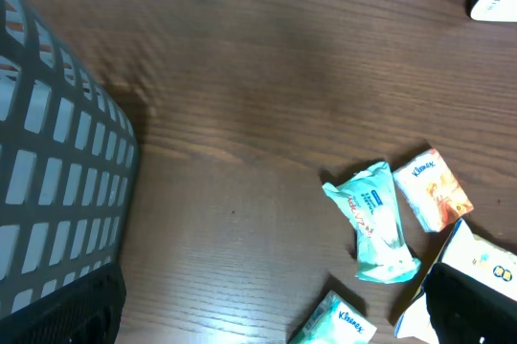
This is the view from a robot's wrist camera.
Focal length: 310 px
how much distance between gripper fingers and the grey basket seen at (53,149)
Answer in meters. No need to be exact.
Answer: It's 0.15 meters.
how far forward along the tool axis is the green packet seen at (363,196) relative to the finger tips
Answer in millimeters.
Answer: Approx. 196 millimeters.
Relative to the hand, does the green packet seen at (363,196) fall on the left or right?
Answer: Right, as far as I can tell.
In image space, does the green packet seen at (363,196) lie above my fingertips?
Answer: Yes.
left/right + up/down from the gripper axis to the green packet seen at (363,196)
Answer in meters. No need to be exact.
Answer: Move 0.09 meters right and 0.09 meters down.
